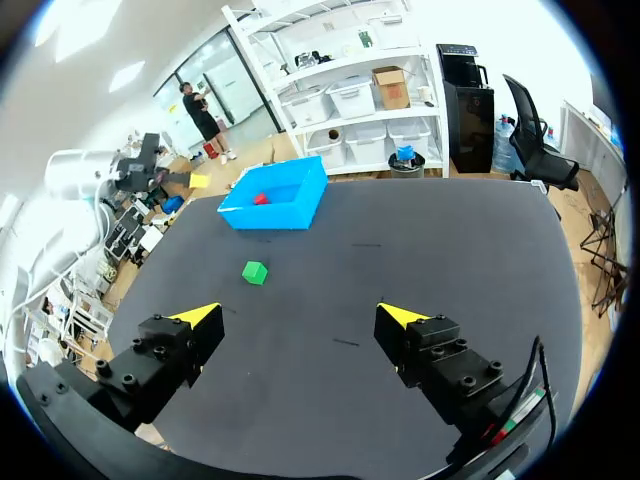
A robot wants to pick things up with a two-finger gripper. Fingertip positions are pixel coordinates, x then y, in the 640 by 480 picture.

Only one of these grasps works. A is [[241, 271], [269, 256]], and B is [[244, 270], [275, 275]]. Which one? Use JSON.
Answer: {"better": "B", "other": "slips"}

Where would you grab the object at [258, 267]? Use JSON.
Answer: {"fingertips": [[242, 290], [272, 260]]}

